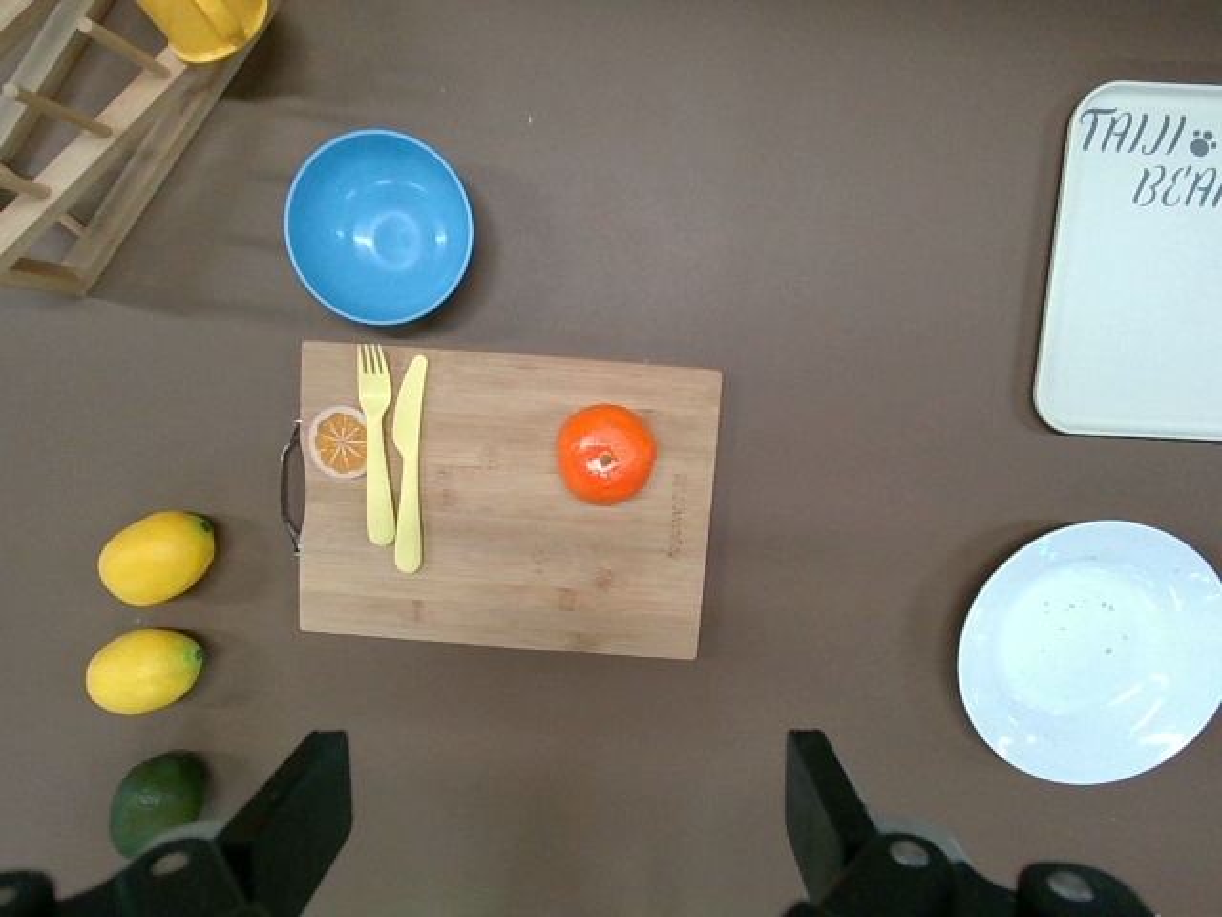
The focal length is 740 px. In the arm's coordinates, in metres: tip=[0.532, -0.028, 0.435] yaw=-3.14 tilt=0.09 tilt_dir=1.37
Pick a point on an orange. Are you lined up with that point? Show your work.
Orange: at (604, 444)
Going straight down, the gripper lands at: (612, 461)
Offset right in the image ≈ -0.005 m
Offset up in the image ≈ 0.012 m
Image right, in the arm's axes = (cos(yaw), sin(yaw)) = (cos(-3.14), sin(-3.14)) = (-1.000, -0.002)
Image up, in the arm's axes = (-sin(yaw), cos(yaw)) = (0.002, -1.000)
Move = offset right × image right + offset up × image up = -0.005 × (-1.000, -0.002) + 0.012 × (0.002, -1.000) = (0.005, -0.012) m
Goal = tip + move = (0.532, -0.028) + (0.005, -0.012) = (0.537, -0.040) m
Distance to move = √(0.005² + (-0.012)²) = 0.013 m
Lined up (within 0.02 m)? 0.013 < 0.02, so yes
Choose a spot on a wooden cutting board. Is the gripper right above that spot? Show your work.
Wooden cutting board: at (531, 568)
Going straight down, the gripper lands at: (612, 461)
Offset right in the image ≈ -0.069 m
Offset up in the image ≈ -0.096 m
Image right, in the arm's axes = (cos(yaw), sin(yaw)) = (cos(-3.14), sin(-3.14)) = (-1.000, -0.002)
Image up, in the arm's axes = (-sin(yaw), cos(yaw)) = (0.002, -1.000)
Move = offset right × image right + offset up × image up = -0.069 × (-1.000, -0.002) + (-0.096) × (0.002, -1.000) = (0.069, 0.096) m
Goal = tip + move = (0.532, -0.028) + (0.069, 0.096) = (0.601, 0.068) m
Distance to move = √(0.069² + 0.096²) = 0.118 m
Lined up (within 0.02 m)? 0.118 ≥ 0.02, so no
